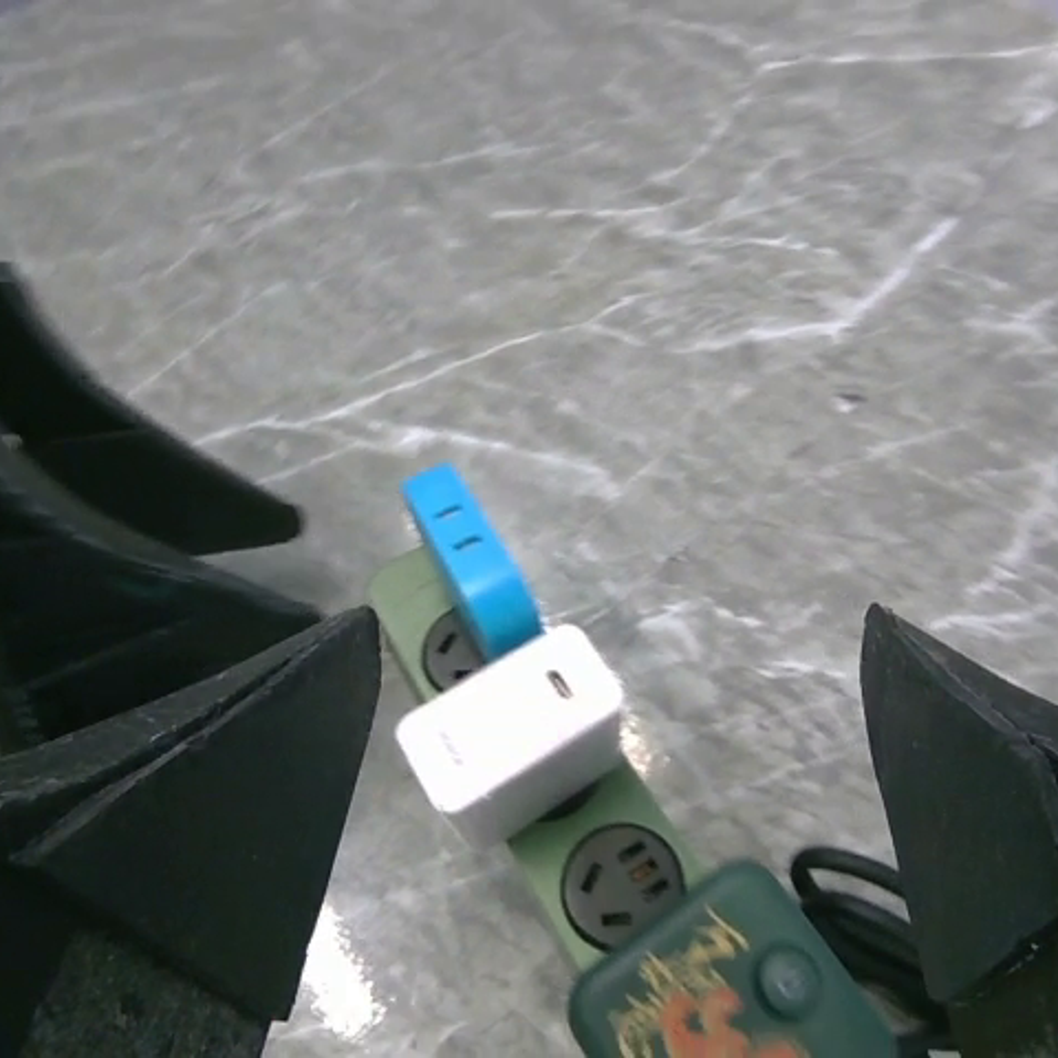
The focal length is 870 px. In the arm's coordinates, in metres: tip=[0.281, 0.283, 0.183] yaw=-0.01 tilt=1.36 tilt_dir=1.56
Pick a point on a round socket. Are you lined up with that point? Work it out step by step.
Round socket: at (620, 882)
Going straight down, the gripper lands at: (636, 787)
Gap right in the picture ≈ -0.005 m
Gap up in the picture ≈ -0.028 m
Picture right, in the arm's axes = (cos(yaw), sin(yaw)) = (cos(-0.01), sin(-0.01)) = (1.000, -0.010)
Picture up, in the arm's axes = (-sin(yaw), cos(yaw)) = (0.010, 1.000)
Move = gap right · picture right + gap up · picture up = -0.005 · (1.000, -0.010) + (-0.028) · (0.010, 1.000) = (-0.005, -0.028) m
Goal = tip + move = (0.281, 0.283) + (-0.005, -0.028) = (0.276, 0.255) m
Length of the move = √((-0.005)² + (-0.028)²) = 0.028 m
Lined up (within 0.02 m)? 0.028 ≥ 0.02, so no
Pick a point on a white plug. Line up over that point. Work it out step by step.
White plug: at (512, 739)
Going straight down, the gripper lands at: (636, 787)
Gap right in the picture ≈ -0.030 m
Gap up in the picture ≈ 0.001 m
Picture right, in the arm's axes = (cos(yaw), sin(yaw)) = (cos(-0.01), sin(-0.01)) = (1.000, -0.010)
Picture up, in the arm's axes = (-sin(yaw), cos(yaw)) = (0.010, 1.000)
Move = gap right · picture right + gap up · picture up = -0.030 · (1.000, -0.010) + 0.001 · (0.010, 1.000) = (-0.030, 0.001) m
Goal = tip + move = (0.281, 0.283) + (-0.030, 0.001) = (0.251, 0.284) m
Length of the move = √((-0.030)² + 0.001²) = 0.030 m
Lined up to begin with (within 0.02 m)? 0.030 ≥ 0.02, so no
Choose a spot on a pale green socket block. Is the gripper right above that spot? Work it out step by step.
Pale green socket block: at (411, 596)
Going straight down, the gripper lands at: (636, 787)
Gap right in the picture ≈ -0.080 m
Gap up in the picture ≈ 0.065 m
Picture right, in the arm's axes = (cos(yaw), sin(yaw)) = (cos(-0.01), sin(-0.01)) = (1.000, -0.010)
Picture up, in the arm's axes = (-sin(yaw), cos(yaw)) = (0.010, 1.000)
Move = gap right · picture right + gap up · picture up = -0.080 · (1.000, -0.010) + 0.065 · (0.010, 1.000) = (-0.079, 0.066) m
Goal = tip + move = (0.281, 0.283) + (-0.079, 0.066) = (0.202, 0.349) m
Length of the move = √((-0.079)² + 0.066²) = 0.103 m
Lined up (within 0.02 m)? 0.103 ≥ 0.02, so no
